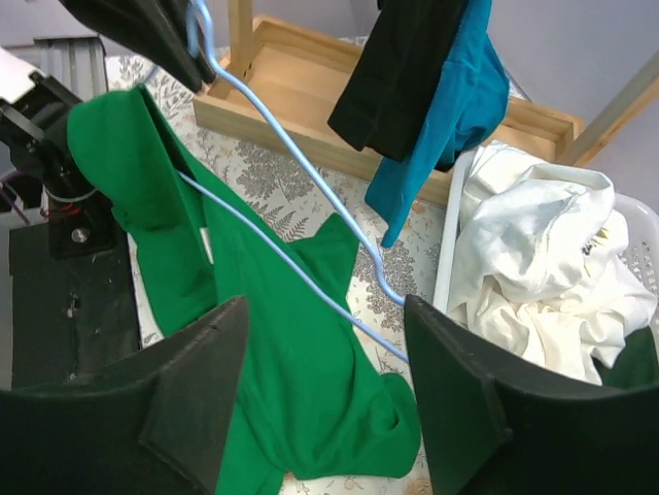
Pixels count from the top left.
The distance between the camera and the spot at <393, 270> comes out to 525 mm.
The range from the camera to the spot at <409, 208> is 415 mm.
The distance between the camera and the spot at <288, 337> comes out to 396 mm.
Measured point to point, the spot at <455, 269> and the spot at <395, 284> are 95 mm apart.
